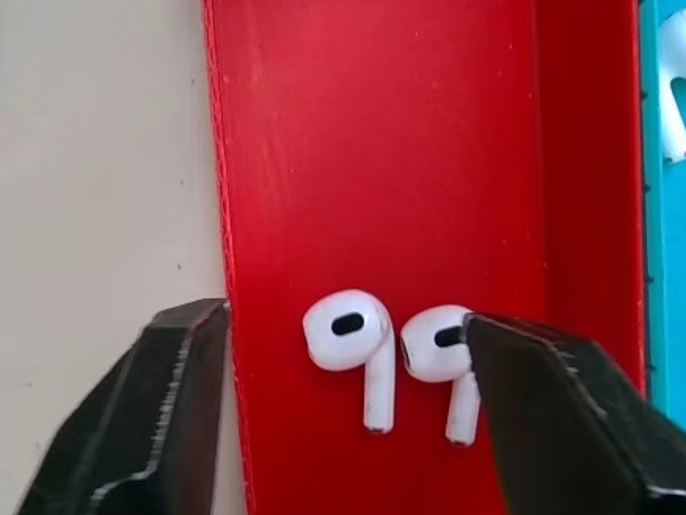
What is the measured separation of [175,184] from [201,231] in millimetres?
12

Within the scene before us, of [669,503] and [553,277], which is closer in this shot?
[669,503]

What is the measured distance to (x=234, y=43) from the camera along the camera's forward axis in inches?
5.27

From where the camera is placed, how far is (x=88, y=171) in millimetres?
132

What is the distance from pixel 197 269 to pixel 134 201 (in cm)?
2.0

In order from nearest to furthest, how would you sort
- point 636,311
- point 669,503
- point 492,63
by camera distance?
1. point 669,503
2. point 636,311
3. point 492,63

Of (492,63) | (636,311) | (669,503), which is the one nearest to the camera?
(669,503)

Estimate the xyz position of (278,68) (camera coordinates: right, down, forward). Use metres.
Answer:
(-0.014, -0.041, 0.136)

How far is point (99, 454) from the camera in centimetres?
6.0

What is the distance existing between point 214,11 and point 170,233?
4.8 cm

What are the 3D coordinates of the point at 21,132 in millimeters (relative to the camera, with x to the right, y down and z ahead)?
(-69, -27, 130)

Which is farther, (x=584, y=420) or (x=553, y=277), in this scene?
(x=553, y=277)

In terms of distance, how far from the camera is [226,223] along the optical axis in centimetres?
13.2

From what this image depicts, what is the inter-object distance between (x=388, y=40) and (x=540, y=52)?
0.115ft

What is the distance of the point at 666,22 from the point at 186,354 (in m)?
0.133

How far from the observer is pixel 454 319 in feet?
0.444

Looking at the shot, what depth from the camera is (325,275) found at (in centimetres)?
13.9

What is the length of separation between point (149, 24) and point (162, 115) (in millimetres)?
20

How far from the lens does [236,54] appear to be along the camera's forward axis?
134 millimetres

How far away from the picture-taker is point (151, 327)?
0.286 ft

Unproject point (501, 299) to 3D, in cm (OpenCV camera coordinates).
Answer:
(3.7, 1.0, 14.6)

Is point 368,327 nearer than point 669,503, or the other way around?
point 669,503

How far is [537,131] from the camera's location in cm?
14.7
